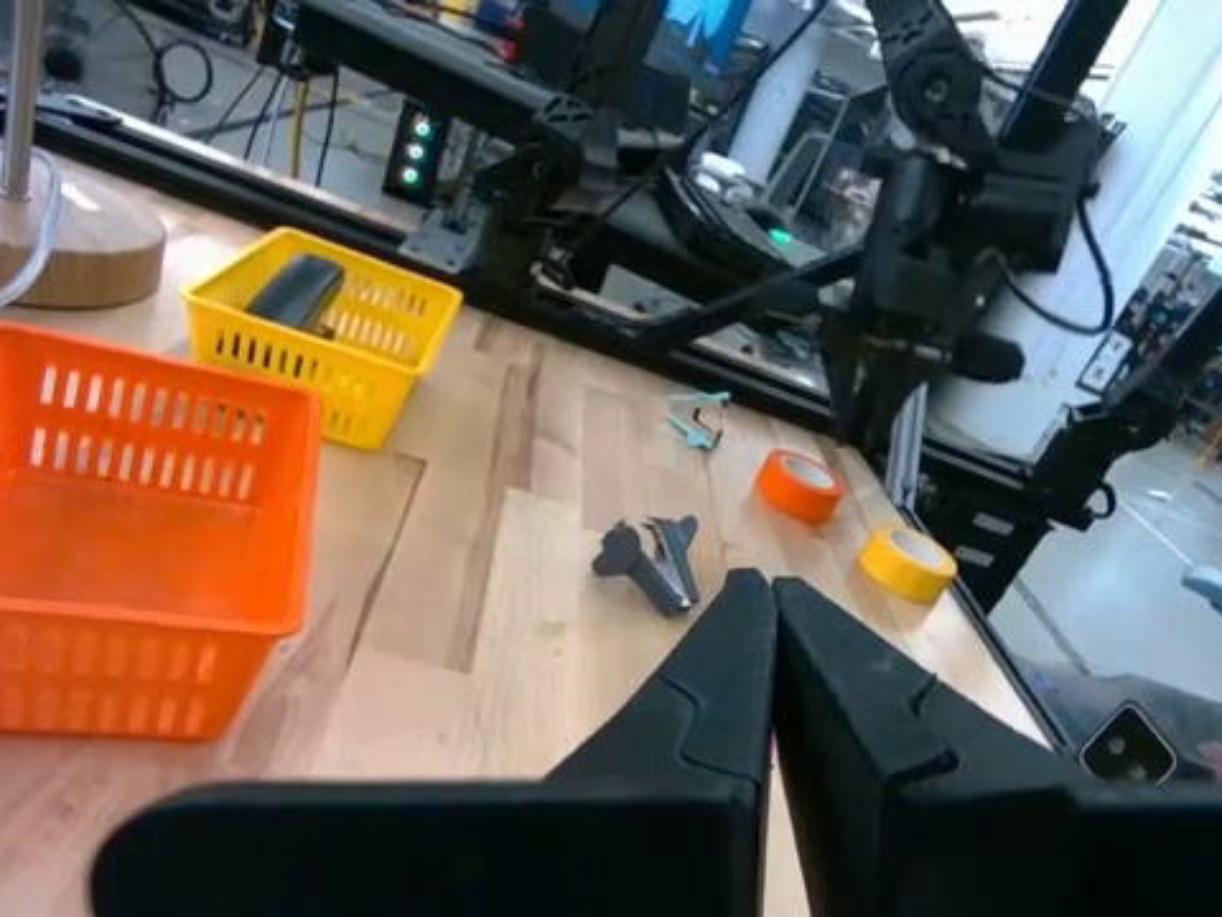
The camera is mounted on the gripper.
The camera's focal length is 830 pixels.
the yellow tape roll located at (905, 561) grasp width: 6.0 cm
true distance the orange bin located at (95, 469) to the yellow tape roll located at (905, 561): 45.0 cm
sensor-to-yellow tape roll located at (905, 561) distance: 55.8 cm
